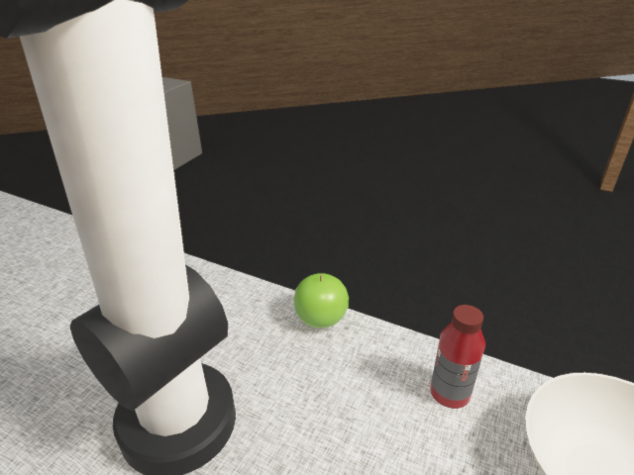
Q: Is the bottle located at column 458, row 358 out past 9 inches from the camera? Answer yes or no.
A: yes
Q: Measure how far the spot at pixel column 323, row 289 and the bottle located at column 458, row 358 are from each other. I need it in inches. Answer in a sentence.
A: They're about 7.6 inches apart.
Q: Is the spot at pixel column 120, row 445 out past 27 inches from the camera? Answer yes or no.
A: no
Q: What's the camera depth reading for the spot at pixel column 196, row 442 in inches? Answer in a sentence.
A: It's 18.7 inches away.
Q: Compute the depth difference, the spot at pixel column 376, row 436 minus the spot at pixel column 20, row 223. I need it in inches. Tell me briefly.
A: -14.3 inches.
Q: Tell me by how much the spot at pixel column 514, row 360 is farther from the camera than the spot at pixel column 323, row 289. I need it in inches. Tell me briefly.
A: 34.5 inches farther.
